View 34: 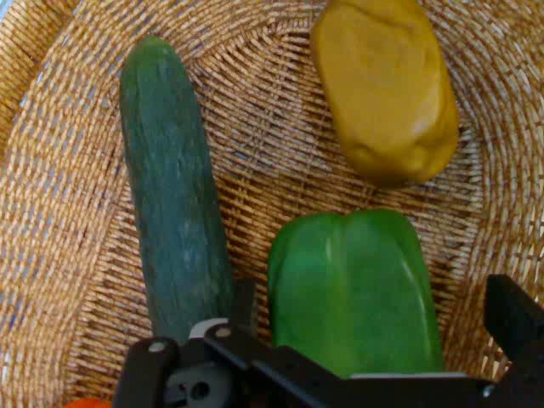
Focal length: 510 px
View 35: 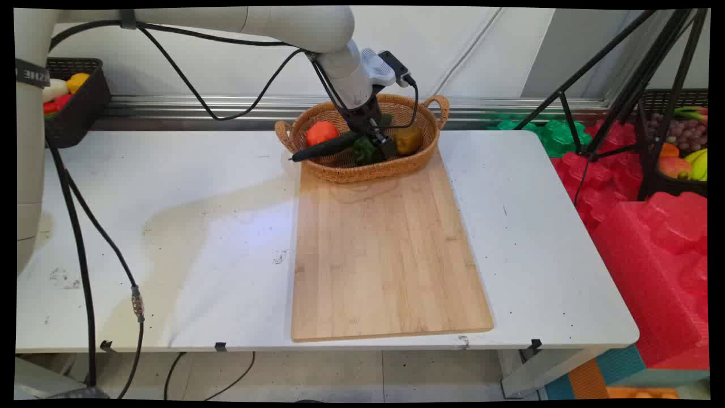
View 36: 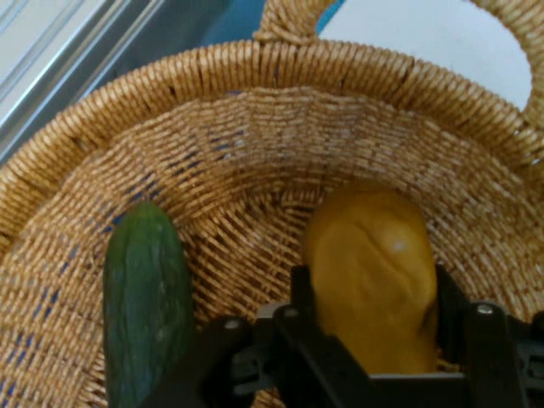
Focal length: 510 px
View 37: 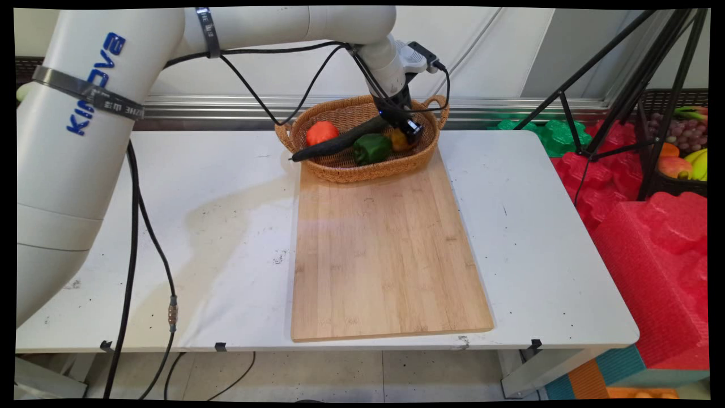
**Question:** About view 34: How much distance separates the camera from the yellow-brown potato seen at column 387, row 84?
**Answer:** 195mm

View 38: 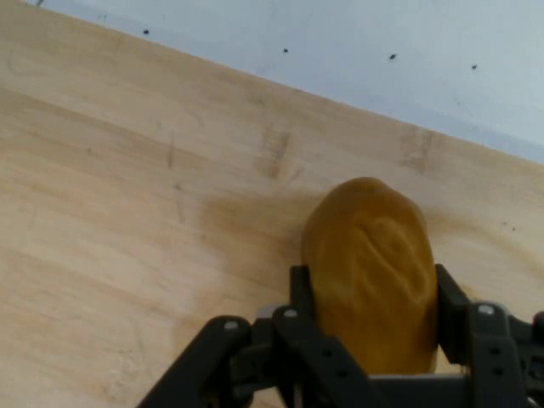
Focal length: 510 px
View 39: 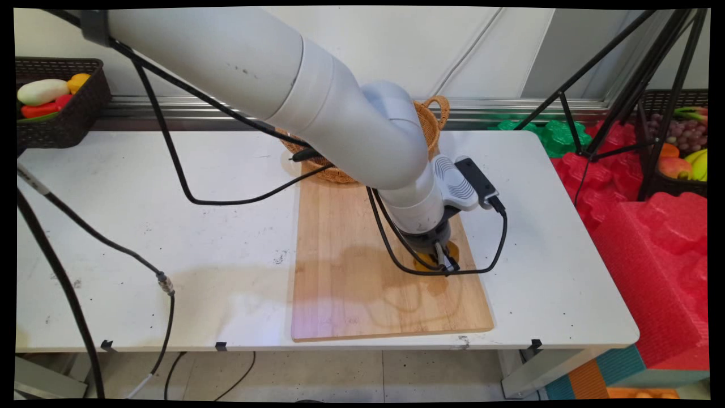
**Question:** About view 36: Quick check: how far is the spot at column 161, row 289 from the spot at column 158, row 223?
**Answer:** 28mm

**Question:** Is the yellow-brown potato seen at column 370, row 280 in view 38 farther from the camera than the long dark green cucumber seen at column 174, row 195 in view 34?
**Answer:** no

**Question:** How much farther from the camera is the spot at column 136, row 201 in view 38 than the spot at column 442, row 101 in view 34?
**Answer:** 76mm

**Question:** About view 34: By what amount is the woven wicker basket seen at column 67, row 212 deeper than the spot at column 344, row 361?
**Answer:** 72mm

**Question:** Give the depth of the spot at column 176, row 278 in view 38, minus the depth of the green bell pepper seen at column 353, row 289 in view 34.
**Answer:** 67mm

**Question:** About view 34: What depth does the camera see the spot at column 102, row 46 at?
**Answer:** 248mm

